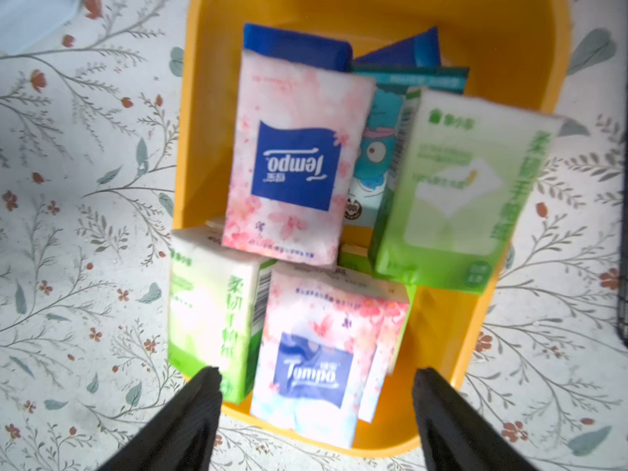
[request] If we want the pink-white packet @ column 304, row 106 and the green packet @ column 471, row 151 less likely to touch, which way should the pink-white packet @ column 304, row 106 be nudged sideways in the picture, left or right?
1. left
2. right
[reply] 1. left
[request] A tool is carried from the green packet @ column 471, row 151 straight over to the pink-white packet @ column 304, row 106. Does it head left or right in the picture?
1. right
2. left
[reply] 2. left
